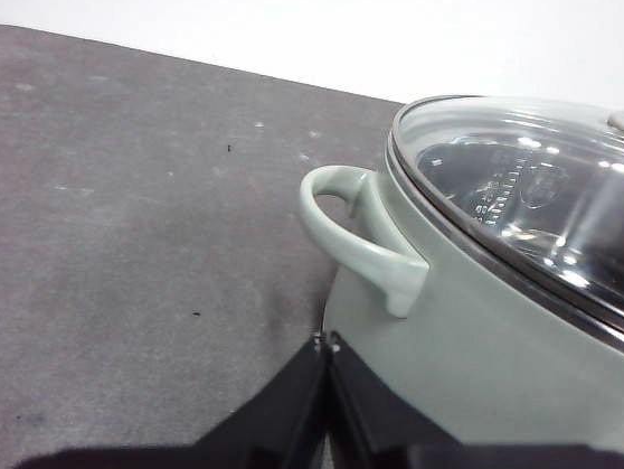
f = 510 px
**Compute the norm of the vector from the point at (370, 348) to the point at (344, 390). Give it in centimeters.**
About 10.7 cm, straight-line.

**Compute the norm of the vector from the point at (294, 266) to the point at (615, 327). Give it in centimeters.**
About 24.8 cm, straight-line.

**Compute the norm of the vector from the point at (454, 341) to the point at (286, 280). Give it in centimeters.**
About 19.6 cm, straight-line.

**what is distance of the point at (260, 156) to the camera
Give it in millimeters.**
Somewhere near 509 mm.

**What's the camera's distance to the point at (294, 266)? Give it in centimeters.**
Close to 36.4 cm.

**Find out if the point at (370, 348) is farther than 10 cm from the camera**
yes

